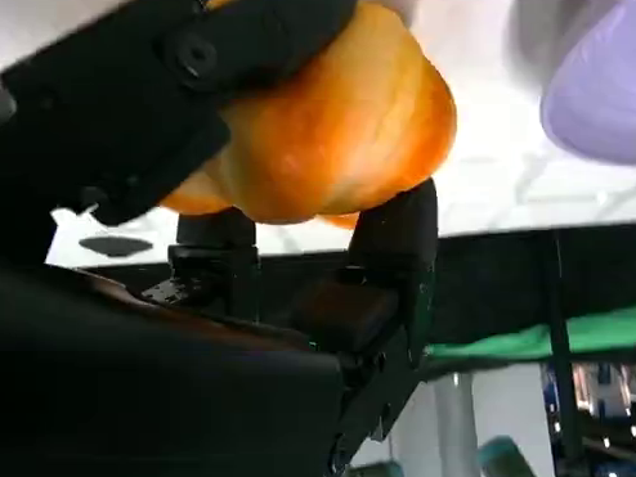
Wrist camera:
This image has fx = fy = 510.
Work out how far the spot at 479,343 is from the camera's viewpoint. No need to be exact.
Approximately 73 cm.

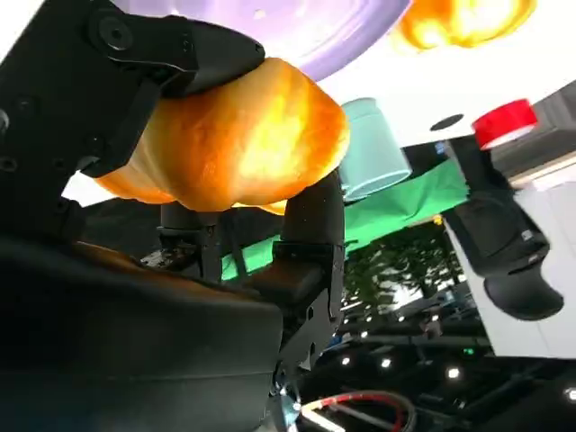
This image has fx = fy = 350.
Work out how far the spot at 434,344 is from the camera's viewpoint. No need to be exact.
Approximately 421 cm.

